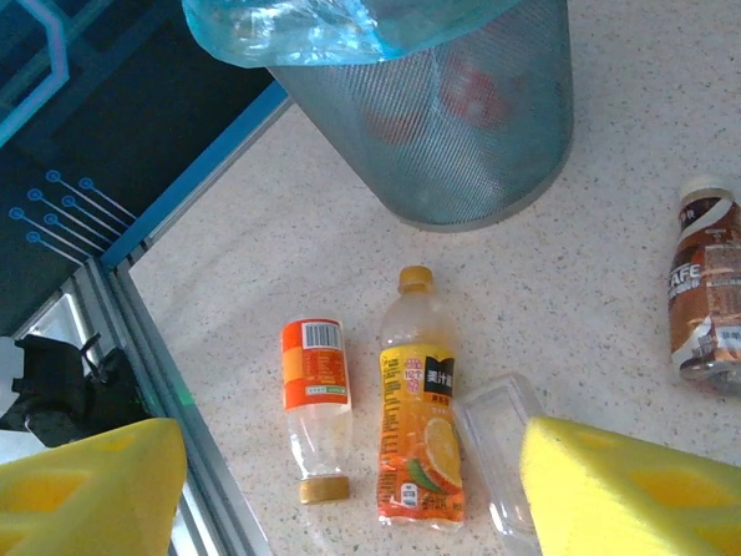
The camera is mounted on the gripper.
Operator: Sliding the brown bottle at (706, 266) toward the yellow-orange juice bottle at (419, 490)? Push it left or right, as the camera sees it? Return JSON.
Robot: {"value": "left"}
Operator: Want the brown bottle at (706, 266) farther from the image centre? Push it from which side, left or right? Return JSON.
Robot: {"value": "left"}
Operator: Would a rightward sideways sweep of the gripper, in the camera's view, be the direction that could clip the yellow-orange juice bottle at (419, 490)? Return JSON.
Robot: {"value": "yes"}
